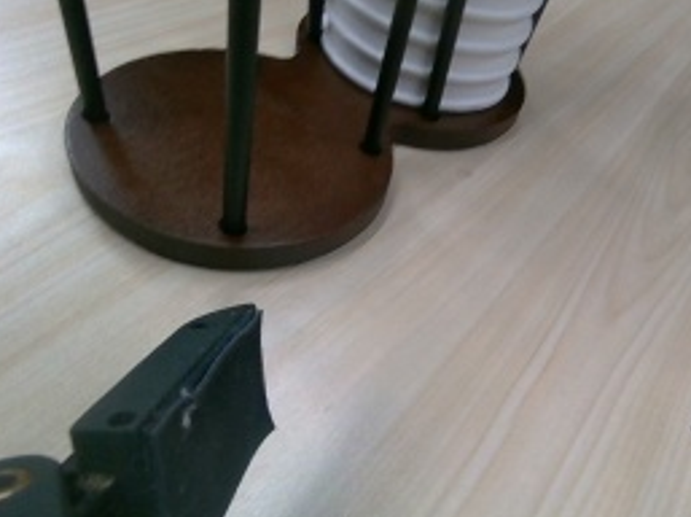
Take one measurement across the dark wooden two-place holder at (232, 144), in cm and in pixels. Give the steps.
True size ≈ 16.9 cm
Edge pixels: (68, 122), (512, 122)
Size in the image = 512 - 68 = 444 px
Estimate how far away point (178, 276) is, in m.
0.174
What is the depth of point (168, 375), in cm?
7.5
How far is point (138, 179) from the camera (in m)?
0.179
